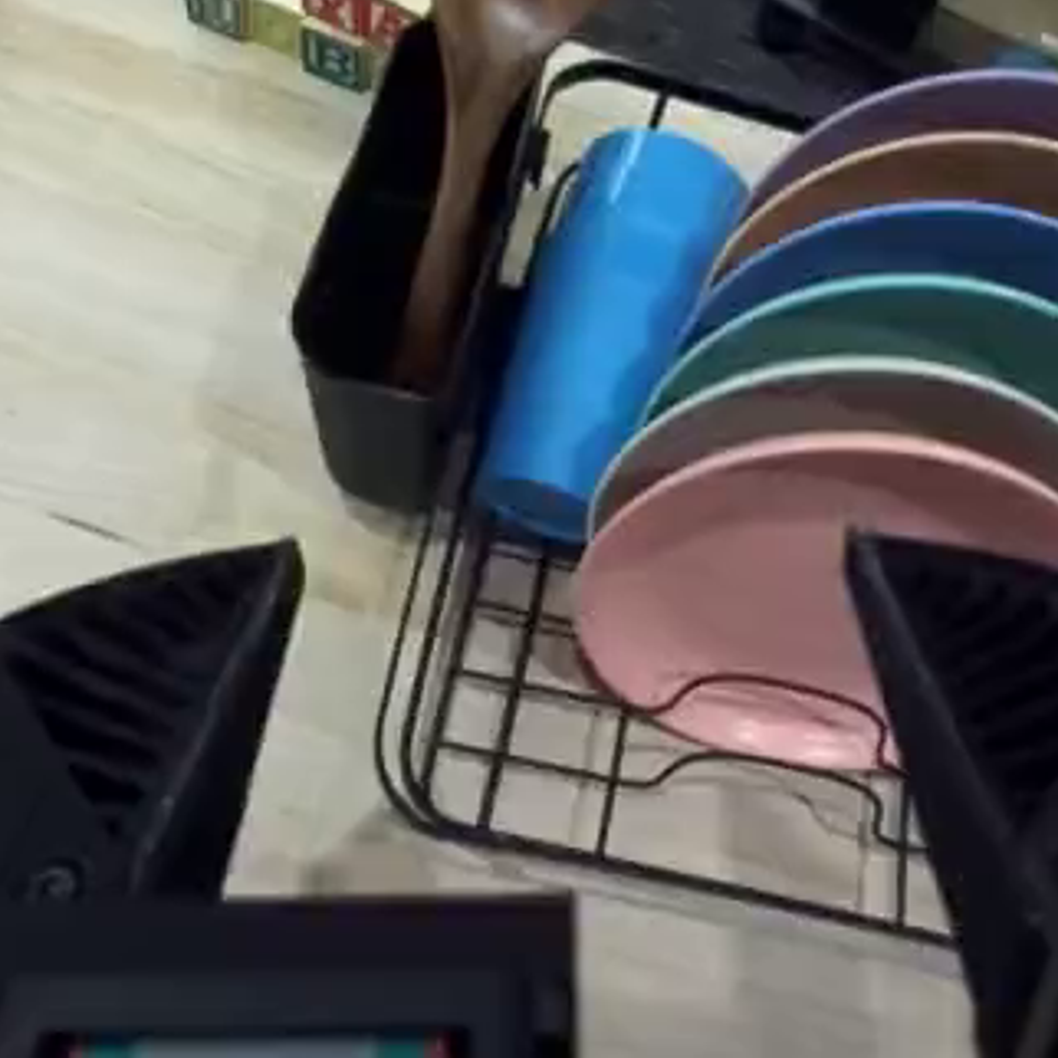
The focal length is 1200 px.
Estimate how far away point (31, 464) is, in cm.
46.2
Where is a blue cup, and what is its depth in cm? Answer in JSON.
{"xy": [593, 320], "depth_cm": 43.1}
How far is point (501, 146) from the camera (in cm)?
41.1
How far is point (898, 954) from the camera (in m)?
0.436
